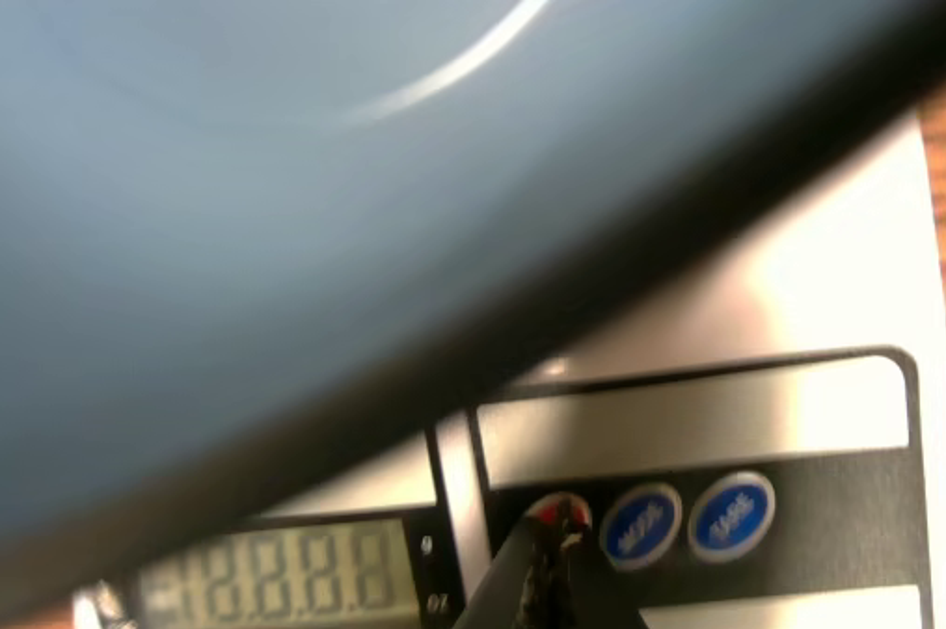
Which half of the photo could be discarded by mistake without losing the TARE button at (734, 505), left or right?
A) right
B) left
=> B) left
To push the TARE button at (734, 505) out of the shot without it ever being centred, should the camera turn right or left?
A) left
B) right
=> A) left
